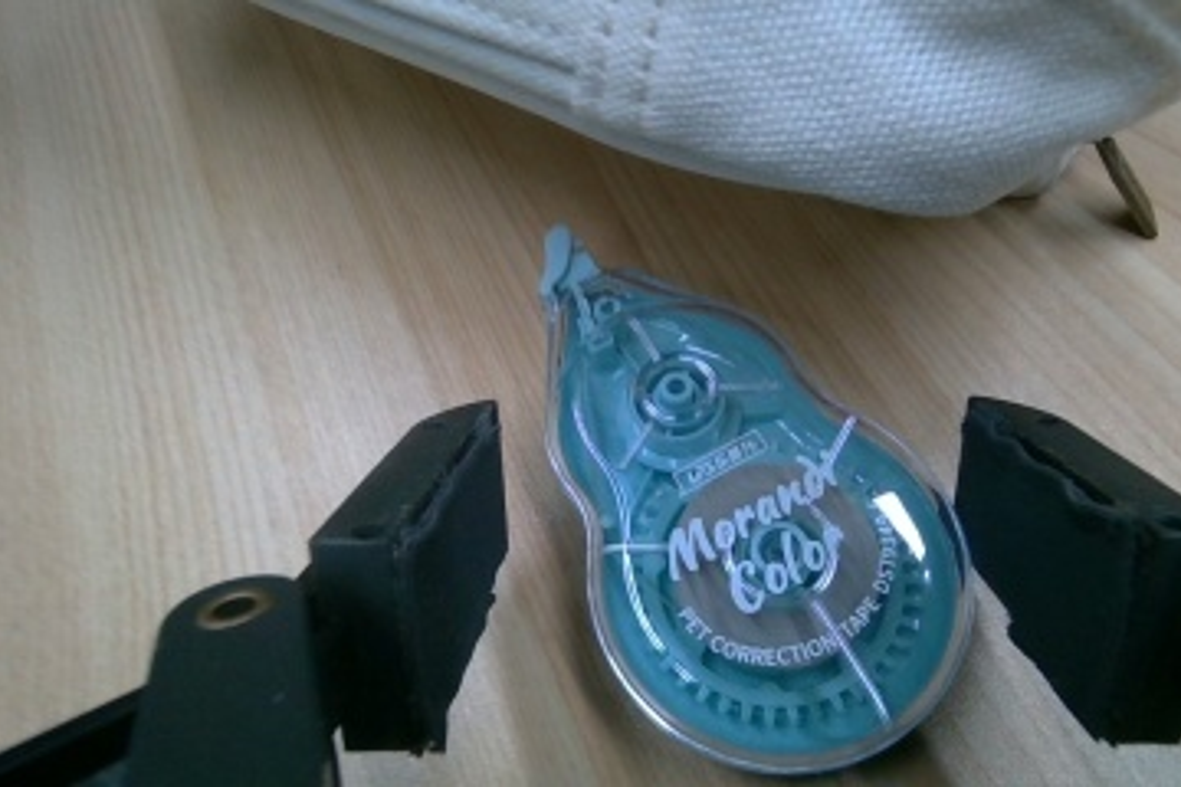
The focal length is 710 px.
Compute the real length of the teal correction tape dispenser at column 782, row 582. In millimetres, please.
71 mm
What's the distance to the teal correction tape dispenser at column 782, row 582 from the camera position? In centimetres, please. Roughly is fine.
10 cm
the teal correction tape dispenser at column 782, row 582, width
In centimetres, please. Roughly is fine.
5 cm
